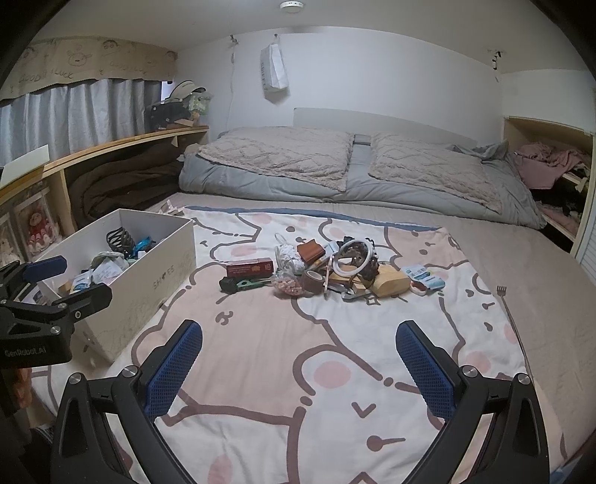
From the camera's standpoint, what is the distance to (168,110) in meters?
0.98

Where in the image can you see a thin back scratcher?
(509,309)

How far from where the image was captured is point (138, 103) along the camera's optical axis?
2.829 feet

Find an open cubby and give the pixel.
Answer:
[551, 168]

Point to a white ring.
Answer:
(354, 257)

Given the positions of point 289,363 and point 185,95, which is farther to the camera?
point 185,95

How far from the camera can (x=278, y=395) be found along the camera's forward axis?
234 mm

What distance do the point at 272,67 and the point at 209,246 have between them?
1.06 meters

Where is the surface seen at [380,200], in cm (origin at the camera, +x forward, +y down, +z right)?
(89.4, -23.1, 33.5)

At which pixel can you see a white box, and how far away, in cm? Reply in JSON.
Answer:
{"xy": [149, 294], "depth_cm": 32.6}

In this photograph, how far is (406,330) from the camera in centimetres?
9.4

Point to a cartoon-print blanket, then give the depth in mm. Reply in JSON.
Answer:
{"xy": [298, 372], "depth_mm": 265}

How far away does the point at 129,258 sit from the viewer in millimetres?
445

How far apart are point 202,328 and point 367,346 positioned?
0.25m

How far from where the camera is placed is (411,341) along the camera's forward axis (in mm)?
87

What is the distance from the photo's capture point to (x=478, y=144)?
0.99m

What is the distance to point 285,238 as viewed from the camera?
582 millimetres

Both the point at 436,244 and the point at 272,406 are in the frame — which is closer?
the point at 272,406

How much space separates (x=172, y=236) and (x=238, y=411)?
0.31 meters

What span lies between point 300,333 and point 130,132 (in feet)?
4.56

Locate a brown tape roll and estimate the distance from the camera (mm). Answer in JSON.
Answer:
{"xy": [312, 280], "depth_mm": 395}

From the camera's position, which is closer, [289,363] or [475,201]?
[289,363]

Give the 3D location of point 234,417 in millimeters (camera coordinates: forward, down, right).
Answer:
(201, 179, -72)
